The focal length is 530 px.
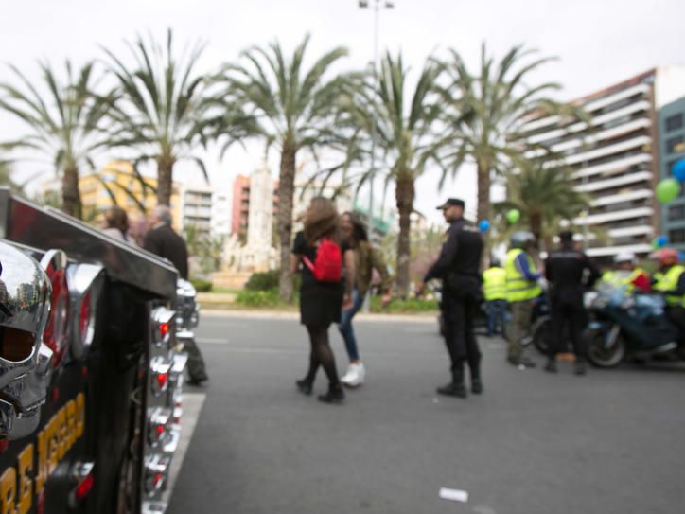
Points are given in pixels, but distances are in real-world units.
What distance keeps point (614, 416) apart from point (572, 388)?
3.70ft

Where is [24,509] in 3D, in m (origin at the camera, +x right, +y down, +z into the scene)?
(-0.58, 0.46, 0.91)

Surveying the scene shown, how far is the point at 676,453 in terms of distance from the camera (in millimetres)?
3586

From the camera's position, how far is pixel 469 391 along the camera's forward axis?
5.22 m

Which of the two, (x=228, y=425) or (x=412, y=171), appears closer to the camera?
(x=228, y=425)

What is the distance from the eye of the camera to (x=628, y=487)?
9.78 feet

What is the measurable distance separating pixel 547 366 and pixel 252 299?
12.3 meters

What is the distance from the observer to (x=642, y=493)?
9.52 feet

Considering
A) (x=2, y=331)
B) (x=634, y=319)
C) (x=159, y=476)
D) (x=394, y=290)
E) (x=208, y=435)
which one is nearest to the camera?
(x=2, y=331)

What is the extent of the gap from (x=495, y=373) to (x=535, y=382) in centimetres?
56

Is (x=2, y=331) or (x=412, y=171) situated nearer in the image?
(x=2, y=331)

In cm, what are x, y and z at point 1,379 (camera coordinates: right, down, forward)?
(-35, 12, 51)

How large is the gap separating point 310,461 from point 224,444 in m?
0.59

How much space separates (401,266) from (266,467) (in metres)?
16.0

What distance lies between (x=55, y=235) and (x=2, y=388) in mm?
848

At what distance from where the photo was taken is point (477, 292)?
16.5 feet

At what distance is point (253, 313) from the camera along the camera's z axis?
15.1 meters

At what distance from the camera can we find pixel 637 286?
7.41 metres

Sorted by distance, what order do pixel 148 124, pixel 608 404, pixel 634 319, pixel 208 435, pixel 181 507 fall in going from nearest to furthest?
pixel 181 507 → pixel 208 435 → pixel 608 404 → pixel 634 319 → pixel 148 124

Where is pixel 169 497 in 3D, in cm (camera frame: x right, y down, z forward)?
(-84, 116, 247)

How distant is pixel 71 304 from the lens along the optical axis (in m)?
0.98

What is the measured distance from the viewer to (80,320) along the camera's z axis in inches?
40.9

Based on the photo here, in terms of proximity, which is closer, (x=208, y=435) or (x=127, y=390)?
(x=127, y=390)
